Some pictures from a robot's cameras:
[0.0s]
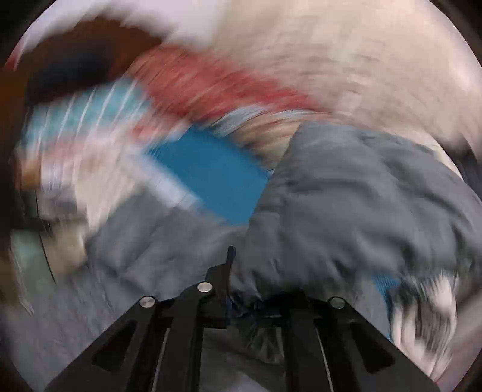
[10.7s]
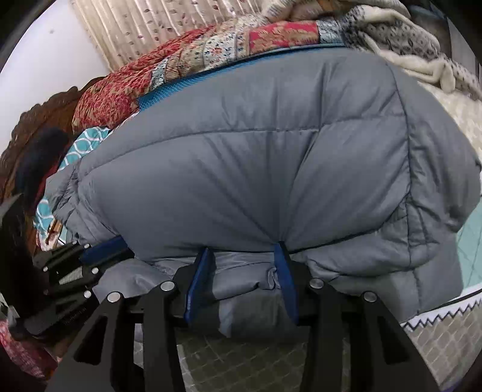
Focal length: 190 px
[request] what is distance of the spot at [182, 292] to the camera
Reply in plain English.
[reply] 7.5 centimetres or so.
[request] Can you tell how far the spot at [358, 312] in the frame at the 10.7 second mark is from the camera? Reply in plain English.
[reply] The spot at [358, 312] in the frame at the 10.7 second mark sits about 5.8 centimetres away.
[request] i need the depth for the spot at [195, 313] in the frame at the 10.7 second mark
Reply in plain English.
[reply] About 6.8 centimetres.
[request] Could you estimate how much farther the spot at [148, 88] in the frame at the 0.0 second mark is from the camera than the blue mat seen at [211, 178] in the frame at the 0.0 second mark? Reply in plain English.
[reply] It's 17.0 centimetres deeper.
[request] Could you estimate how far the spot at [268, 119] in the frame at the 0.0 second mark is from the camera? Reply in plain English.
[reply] About 56.2 centimetres from the camera.
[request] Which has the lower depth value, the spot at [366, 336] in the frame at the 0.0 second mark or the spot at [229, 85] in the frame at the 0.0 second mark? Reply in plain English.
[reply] Closer: the spot at [366, 336] in the frame at the 0.0 second mark
